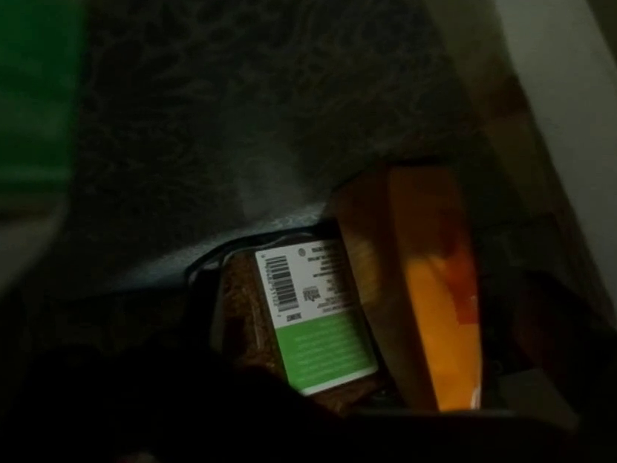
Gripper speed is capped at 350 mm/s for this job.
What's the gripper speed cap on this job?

The gripper speed is capped at 350 mm/s.

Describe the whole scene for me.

The view is very dim, with a dark patterned surface filling much of the upper part. Lower down, a brown item with a printed label stands next to an orange one, and there's a blurry green patch at the upper left. A pale strip runs down the right side, and most of the bottom is lost in shadow.

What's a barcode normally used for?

Scanning to identify a product

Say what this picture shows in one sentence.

A dark, cluttered spot where a brown package with a white and green barcode label sits beside an upright orange item.

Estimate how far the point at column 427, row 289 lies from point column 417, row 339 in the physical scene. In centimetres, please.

1.8

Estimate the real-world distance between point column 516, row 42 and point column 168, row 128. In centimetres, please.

9.9

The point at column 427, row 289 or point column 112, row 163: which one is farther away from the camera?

point at column 427, row 289

